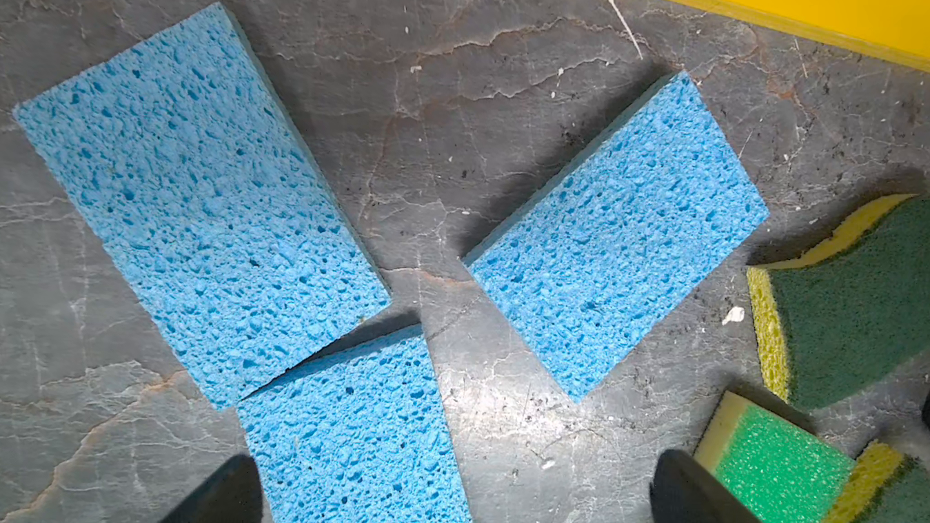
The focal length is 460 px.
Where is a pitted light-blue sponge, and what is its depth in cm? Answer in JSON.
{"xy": [167, 142], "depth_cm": 16.1}
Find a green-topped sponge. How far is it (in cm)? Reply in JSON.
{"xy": [862, 303], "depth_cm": 21.4}
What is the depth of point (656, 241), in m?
0.200
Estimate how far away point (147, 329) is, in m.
0.180
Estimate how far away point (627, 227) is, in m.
0.197
